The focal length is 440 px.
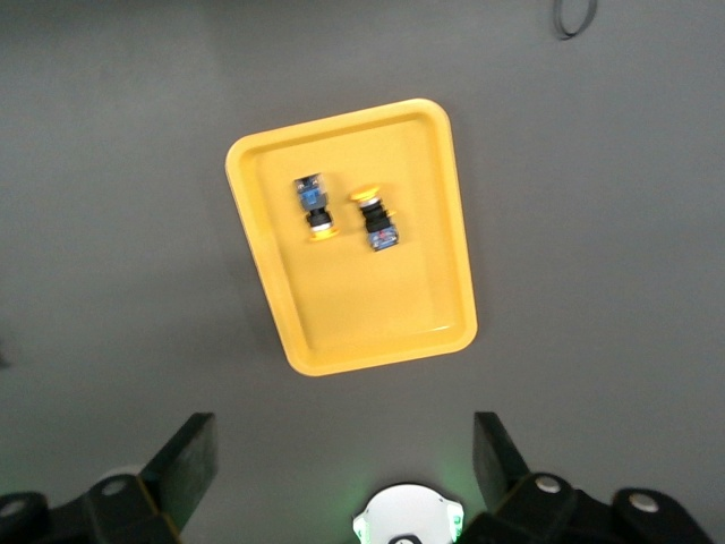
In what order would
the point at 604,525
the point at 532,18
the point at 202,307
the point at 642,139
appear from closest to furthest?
1. the point at 604,525
2. the point at 532,18
3. the point at 642,139
4. the point at 202,307

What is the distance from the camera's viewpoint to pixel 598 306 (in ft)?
1.999

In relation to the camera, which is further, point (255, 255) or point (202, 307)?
point (202, 307)

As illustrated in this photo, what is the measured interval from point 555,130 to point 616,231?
0.524ft

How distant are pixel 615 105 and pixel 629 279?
230mm

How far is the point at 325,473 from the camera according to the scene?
2.370ft

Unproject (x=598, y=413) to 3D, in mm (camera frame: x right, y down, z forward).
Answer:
(360, 215, 672)

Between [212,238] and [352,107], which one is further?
[212,238]

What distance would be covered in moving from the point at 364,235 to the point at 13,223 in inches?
18.49

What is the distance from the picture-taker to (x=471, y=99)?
51.7 centimetres

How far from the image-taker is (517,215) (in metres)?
0.566

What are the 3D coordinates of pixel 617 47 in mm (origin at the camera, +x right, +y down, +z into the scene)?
(288, -259, 495)

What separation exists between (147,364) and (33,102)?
0.374 m

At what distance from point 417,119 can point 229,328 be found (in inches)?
15.10

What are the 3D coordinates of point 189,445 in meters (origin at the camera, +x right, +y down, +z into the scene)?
(-0.052, 0.051, 0.129)

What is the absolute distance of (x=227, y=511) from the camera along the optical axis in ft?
2.481

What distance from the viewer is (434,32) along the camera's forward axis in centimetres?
49.3

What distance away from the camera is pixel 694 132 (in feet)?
1.726

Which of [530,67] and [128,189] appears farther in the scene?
[128,189]

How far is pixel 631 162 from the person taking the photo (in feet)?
1.770

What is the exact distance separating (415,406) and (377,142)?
1.292 feet

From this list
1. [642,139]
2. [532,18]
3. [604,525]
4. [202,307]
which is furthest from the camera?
[202,307]

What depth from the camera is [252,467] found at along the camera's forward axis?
0.721 m
